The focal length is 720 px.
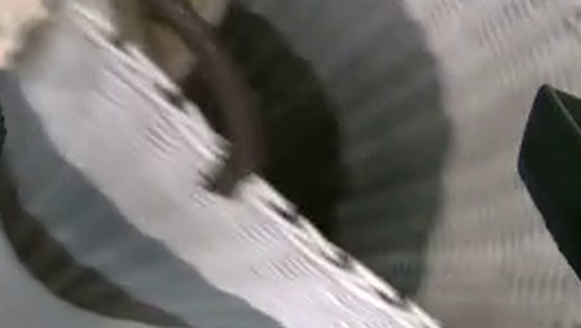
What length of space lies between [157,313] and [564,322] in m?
0.329

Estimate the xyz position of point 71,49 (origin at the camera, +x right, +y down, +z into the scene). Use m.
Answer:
(-0.107, -0.056, 0.337)

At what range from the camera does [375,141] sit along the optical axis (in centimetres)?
69.3

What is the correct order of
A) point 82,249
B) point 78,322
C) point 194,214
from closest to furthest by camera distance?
1. point 194,214
2. point 82,249
3. point 78,322

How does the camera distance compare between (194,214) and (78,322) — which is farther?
(78,322)

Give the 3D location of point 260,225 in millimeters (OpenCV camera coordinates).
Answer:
(-16, 30, 354)

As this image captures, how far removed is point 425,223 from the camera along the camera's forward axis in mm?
594

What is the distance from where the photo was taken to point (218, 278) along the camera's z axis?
1.476 ft

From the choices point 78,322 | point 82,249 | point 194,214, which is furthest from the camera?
point 78,322

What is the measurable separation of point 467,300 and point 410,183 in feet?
0.482

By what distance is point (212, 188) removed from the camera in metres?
0.345

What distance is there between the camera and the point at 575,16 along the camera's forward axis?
0.489 metres

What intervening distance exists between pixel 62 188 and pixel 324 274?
0.210 meters

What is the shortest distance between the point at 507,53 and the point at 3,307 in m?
0.519

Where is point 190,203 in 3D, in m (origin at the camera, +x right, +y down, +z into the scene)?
(-0.054, 0.021, 0.376)

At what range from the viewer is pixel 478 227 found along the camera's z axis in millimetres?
535

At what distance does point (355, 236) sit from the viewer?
675 millimetres

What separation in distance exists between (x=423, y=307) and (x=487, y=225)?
7.6 centimetres

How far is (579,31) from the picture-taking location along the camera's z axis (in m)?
0.487

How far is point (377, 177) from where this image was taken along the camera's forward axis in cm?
68.3

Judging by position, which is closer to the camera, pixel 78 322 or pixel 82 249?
pixel 82 249

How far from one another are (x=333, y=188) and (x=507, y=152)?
23.2 centimetres
